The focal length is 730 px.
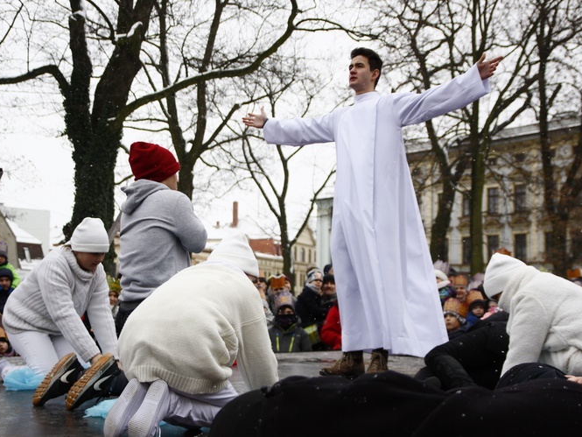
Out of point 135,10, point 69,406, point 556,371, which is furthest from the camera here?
point 135,10

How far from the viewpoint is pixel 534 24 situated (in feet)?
53.8

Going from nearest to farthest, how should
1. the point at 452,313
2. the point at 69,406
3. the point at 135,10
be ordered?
the point at 69,406 → the point at 452,313 → the point at 135,10

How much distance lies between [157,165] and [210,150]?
55.4 ft

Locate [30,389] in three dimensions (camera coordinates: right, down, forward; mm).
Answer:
(-1820, 1191, 5092)

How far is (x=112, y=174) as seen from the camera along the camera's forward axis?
1579cm

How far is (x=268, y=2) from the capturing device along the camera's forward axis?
15.7 metres

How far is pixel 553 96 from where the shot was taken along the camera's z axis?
692 inches

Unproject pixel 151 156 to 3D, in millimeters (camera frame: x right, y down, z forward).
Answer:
(-871, -389, 4570)

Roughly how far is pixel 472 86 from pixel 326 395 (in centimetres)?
295

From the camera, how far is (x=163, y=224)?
4.33m

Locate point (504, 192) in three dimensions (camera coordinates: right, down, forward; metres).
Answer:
(5.84, -0.72, 20.03)

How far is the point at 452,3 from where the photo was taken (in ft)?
57.2

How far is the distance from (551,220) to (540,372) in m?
15.9

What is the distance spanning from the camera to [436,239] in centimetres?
1868

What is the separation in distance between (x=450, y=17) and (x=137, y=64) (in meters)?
7.47

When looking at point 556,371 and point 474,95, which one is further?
point 474,95

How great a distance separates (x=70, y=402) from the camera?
400 cm

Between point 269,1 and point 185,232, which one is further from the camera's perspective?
point 269,1

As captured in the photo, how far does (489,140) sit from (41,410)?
16.1 metres

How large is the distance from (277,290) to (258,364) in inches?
289

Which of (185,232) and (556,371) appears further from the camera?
(185,232)

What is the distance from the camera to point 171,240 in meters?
4.38
